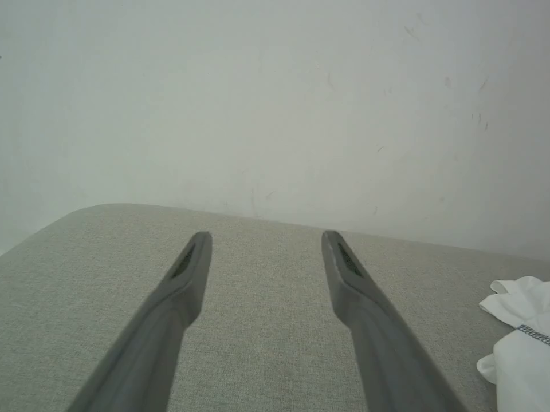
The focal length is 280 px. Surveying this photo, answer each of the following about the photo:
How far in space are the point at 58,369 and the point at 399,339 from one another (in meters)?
0.258

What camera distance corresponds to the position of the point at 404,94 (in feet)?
1.606

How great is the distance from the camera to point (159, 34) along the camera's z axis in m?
0.479

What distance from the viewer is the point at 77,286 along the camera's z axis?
289mm

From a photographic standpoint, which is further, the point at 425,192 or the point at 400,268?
the point at 425,192

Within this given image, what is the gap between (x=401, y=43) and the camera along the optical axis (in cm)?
45.5

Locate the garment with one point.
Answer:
(547, 338)

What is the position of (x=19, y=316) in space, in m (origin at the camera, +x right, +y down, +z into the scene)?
(-0.233, 0.101, 0.250)

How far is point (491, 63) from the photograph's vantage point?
0.454 meters

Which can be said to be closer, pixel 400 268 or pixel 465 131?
pixel 400 268

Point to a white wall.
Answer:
(255, 86)

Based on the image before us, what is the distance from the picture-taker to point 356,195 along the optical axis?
1.913 feet

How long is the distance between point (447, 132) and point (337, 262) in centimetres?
54.0

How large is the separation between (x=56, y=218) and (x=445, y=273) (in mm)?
817

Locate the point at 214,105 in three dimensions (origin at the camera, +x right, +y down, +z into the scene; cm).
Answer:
(-11.4, -19.0, 52.6)

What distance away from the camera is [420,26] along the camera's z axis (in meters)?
0.442

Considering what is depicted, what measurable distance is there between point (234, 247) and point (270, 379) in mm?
182

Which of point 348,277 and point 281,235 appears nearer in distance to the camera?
point 348,277

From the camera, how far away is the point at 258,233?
16.24 inches
